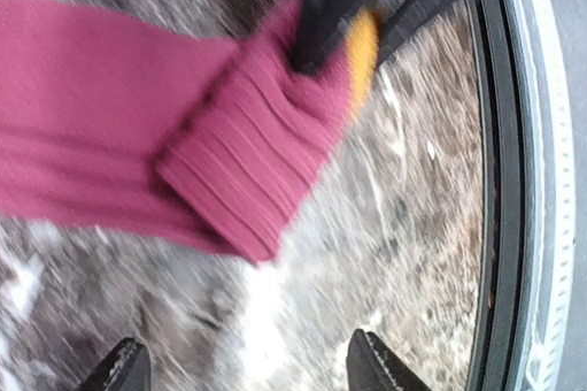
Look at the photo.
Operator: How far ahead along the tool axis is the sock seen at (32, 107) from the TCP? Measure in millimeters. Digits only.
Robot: 38
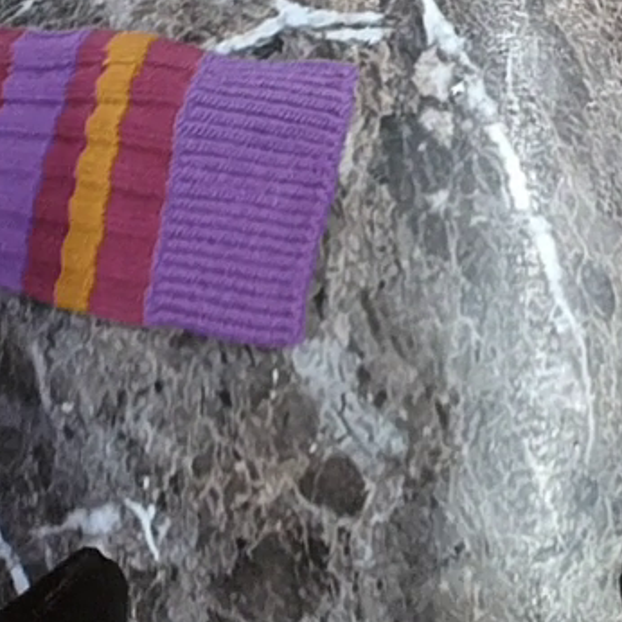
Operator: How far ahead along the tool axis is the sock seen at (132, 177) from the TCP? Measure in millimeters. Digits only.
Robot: 76
